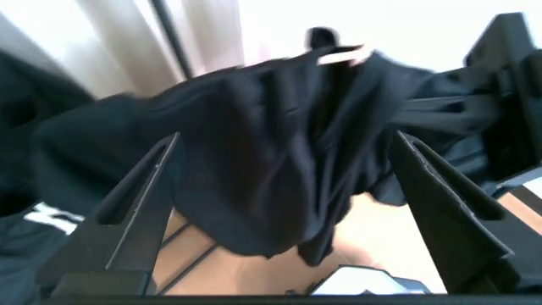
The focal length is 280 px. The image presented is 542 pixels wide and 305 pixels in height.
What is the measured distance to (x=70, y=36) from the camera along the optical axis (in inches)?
21.00

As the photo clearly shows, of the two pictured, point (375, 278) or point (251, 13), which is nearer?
point (251, 13)

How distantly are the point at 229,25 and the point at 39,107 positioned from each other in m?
0.490

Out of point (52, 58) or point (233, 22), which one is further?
point (233, 22)

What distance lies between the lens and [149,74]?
73.5cm

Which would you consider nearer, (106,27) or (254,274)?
(106,27)

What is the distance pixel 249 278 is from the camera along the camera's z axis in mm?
1187

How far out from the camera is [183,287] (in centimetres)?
117.5

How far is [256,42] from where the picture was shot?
909mm

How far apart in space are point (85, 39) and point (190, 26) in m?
0.277

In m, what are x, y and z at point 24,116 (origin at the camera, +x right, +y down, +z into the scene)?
(-0.404, -0.059, 0.454)

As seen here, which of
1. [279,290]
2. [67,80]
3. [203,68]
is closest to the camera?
[67,80]

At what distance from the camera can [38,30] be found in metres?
0.489

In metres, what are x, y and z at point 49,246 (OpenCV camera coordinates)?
(-0.381, 0.163, 0.477)

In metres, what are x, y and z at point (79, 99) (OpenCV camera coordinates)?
(-0.395, -0.110, 0.572)

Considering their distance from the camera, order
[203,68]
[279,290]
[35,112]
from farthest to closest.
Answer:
[279,290], [203,68], [35,112]

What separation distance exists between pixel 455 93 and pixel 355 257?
1122mm

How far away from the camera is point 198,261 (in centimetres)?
122.4

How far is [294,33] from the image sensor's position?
0.976m

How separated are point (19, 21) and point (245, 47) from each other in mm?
520

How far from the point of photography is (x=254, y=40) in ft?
2.935

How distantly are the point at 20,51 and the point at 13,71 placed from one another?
1.78 inches

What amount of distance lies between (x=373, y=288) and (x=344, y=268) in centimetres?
10.8
